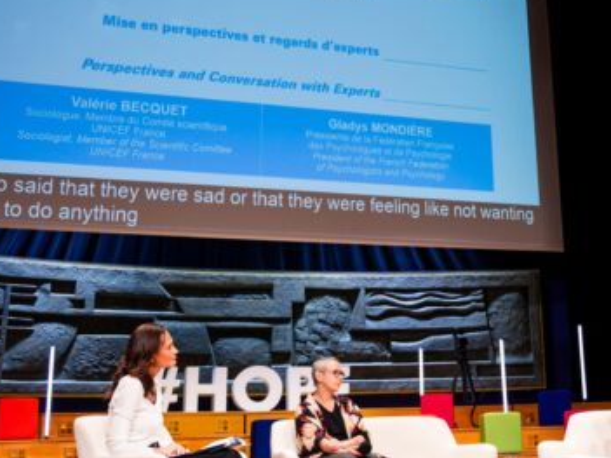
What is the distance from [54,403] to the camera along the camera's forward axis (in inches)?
262

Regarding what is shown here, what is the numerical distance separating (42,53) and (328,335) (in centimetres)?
299

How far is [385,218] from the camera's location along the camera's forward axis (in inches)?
228

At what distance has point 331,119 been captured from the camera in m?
5.75

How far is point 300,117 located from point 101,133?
1178mm

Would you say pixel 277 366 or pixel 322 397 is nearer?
pixel 322 397

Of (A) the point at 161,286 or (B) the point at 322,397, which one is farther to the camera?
(A) the point at 161,286

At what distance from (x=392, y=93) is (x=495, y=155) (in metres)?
0.82

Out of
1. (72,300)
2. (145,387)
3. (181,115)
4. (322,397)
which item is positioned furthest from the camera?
(72,300)

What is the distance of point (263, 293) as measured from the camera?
7.06 metres

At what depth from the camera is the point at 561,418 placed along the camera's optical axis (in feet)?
21.1

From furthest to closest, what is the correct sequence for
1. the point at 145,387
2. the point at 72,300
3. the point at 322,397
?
1. the point at 72,300
2. the point at 322,397
3. the point at 145,387

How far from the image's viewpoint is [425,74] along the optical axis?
235 inches

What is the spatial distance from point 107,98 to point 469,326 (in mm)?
3404

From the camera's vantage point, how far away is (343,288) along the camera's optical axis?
720cm

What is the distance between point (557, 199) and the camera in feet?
20.1

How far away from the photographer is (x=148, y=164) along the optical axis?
5480mm

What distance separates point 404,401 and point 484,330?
85cm

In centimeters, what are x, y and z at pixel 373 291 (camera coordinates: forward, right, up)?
(726, 55, -50)

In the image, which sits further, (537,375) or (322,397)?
(537,375)

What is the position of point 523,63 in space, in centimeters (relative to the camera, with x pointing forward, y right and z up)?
(628, 154, 117)

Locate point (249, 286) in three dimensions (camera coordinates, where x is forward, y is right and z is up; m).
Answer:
(7.04, -0.41, -0.43)

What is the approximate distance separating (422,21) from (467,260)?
2.36 m
